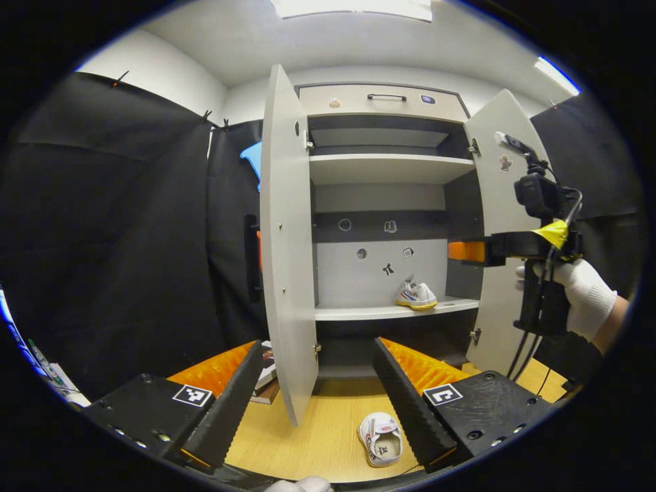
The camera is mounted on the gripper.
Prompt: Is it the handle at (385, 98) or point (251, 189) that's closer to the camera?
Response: handle at (385, 98)

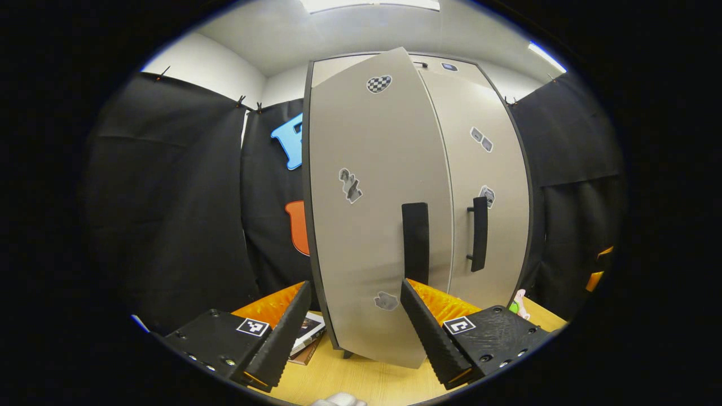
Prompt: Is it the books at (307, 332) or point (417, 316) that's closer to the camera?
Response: point (417, 316)

